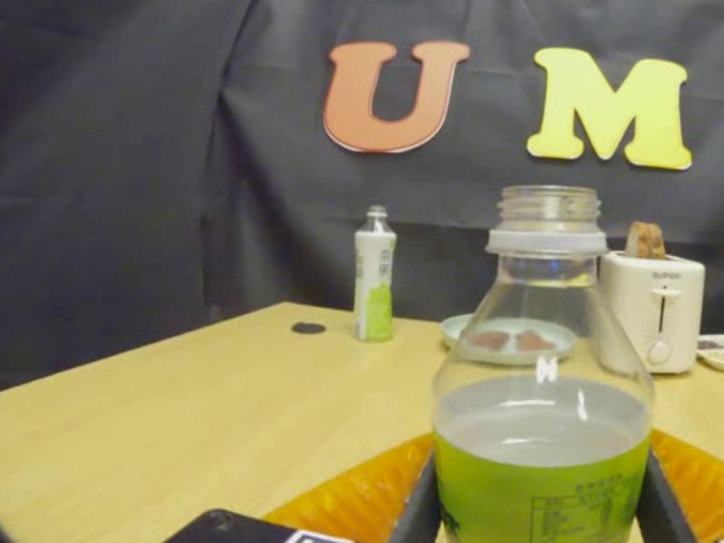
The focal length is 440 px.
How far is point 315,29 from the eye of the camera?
926 mm

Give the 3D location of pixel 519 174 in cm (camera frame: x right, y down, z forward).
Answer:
(30.2, -22.2, 80.8)

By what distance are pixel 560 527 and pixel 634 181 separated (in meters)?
0.852

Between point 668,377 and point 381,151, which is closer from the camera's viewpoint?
point 668,377

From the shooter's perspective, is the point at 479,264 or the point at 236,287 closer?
the point at 479,264

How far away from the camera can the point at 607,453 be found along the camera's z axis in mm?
86

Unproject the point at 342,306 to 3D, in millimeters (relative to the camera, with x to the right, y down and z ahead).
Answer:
(-44, 83, 925)

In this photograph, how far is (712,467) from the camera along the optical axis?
82 mm

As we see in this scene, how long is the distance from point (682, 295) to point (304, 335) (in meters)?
0.532

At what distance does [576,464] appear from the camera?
86 mm

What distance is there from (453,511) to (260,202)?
92.6cm

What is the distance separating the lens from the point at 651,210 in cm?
71.6

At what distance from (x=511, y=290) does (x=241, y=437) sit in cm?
30.5

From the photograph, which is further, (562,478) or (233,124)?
(233,124)

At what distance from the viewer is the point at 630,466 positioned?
0.287 feet

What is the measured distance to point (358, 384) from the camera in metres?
0.467

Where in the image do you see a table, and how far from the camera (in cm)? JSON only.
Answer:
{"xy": [310, 328], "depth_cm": 70.7}

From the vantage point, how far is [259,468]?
0.287 meters
